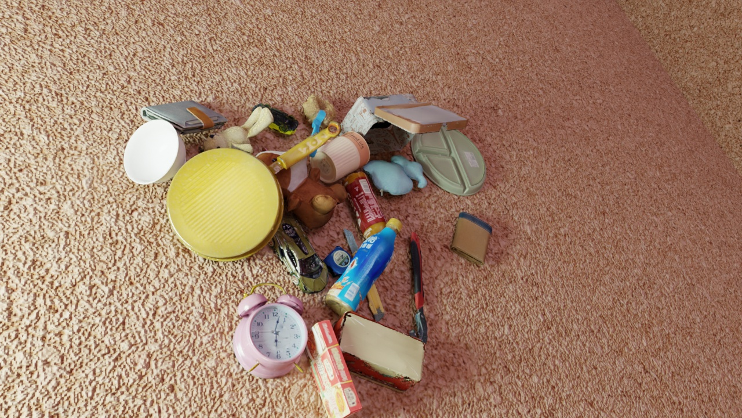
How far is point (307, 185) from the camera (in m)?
0.969
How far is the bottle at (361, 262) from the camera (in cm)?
101.2
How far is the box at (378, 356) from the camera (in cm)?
93.6
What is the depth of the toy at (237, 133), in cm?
105.0
